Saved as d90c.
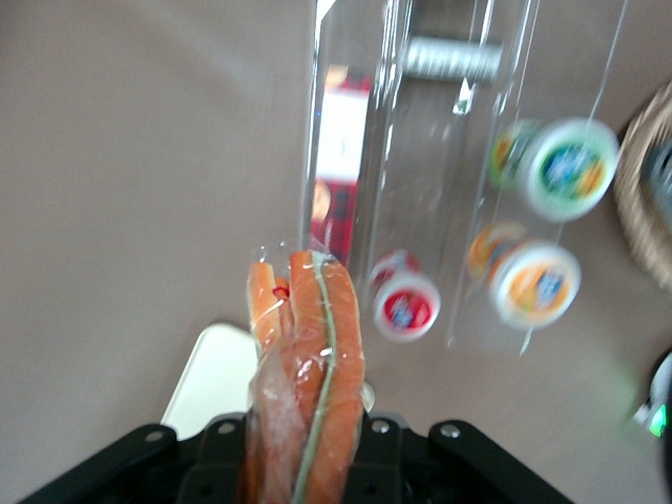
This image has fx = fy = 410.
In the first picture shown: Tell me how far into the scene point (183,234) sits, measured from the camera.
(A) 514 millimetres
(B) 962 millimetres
A
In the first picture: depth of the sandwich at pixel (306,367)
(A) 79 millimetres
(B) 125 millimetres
B
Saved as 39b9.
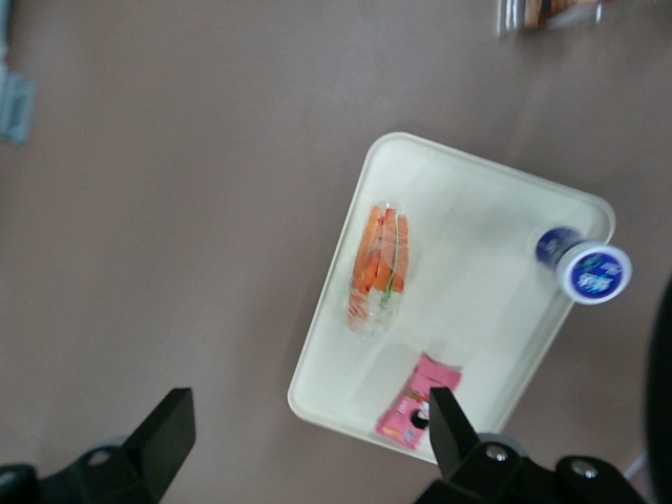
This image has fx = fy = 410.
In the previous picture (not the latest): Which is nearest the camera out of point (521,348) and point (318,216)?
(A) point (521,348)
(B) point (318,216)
B
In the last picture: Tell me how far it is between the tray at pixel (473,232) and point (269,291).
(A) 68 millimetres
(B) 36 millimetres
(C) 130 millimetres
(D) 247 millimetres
D
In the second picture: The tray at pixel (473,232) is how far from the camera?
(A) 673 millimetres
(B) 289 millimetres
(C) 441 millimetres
C
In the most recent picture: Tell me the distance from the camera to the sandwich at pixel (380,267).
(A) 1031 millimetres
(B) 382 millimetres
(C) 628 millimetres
B
